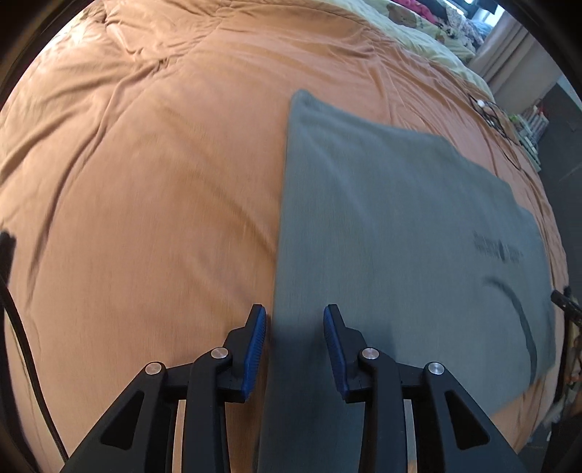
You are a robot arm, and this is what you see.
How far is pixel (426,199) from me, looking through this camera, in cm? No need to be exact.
Around 19 cm.

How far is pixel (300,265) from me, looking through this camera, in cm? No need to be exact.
Around 14 cm.

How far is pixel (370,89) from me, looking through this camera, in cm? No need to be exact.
Around 28 cm.

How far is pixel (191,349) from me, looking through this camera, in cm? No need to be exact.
Around 12 cm.

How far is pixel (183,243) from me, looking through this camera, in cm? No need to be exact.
Around 14 cm.

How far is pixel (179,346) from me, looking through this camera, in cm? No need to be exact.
Around 12 cm.

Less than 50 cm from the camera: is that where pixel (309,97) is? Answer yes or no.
Yes.

